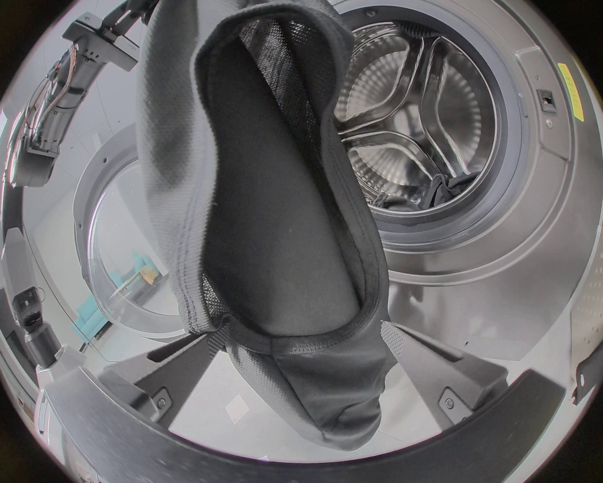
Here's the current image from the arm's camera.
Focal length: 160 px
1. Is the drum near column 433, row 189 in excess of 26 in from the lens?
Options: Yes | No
No
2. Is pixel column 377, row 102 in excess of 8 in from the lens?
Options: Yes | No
Yes
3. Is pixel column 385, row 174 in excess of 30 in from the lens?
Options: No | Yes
No
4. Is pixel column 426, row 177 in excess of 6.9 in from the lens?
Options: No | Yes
Yes
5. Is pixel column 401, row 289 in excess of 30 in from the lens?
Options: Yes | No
No
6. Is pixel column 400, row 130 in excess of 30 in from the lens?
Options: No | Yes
No
